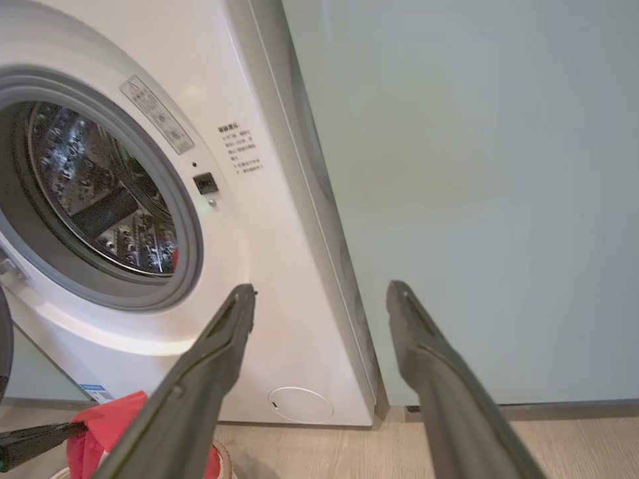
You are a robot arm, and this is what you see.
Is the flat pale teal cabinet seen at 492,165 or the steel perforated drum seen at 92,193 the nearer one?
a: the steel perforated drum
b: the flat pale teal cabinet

b

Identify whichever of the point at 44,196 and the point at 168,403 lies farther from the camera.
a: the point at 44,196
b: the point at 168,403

a

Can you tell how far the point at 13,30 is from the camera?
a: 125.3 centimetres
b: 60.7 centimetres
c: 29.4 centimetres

c

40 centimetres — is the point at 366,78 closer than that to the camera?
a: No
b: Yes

b

